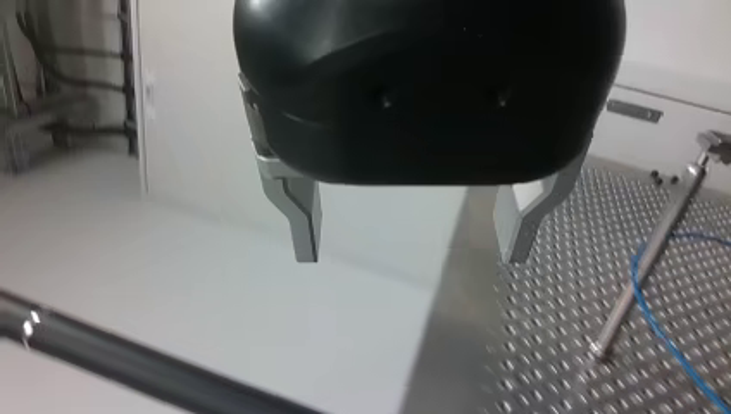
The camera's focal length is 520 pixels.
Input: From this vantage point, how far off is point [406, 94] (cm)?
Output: ~7.9 centimeters
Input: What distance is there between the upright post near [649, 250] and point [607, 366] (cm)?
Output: ~9.6 centimeters
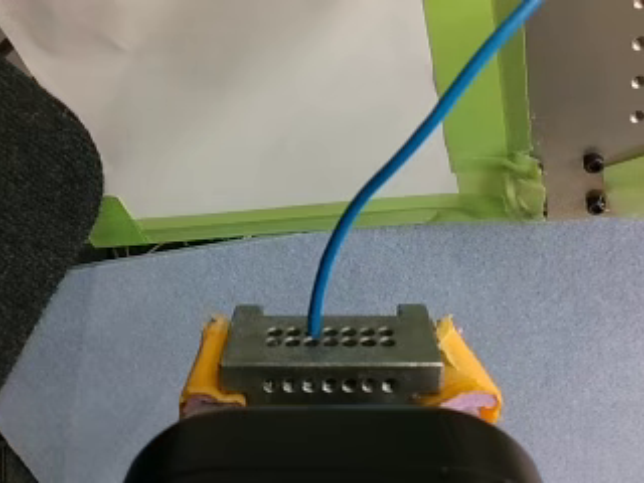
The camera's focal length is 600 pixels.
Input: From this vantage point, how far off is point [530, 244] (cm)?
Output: ~41.2 centimeters
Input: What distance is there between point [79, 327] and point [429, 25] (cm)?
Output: ~37.4 centimeters
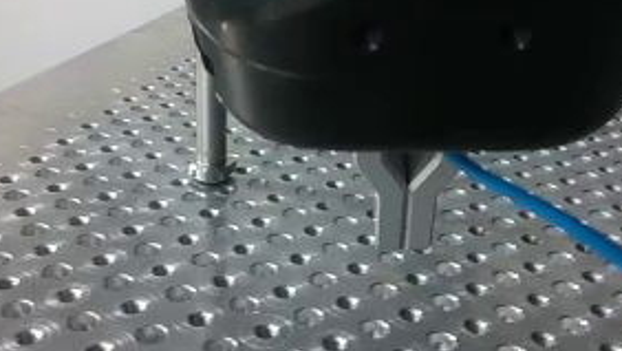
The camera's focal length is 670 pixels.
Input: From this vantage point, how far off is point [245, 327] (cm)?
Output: ~19.4 centimeters
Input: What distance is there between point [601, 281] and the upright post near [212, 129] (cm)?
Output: ~15.4 centimeters
